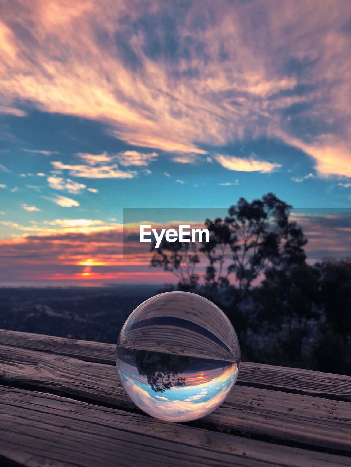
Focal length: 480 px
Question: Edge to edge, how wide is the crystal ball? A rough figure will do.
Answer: I'd estimate 80 millimetres.

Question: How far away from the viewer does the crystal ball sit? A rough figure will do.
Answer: The crystal ball sits about 294 millimetres away.

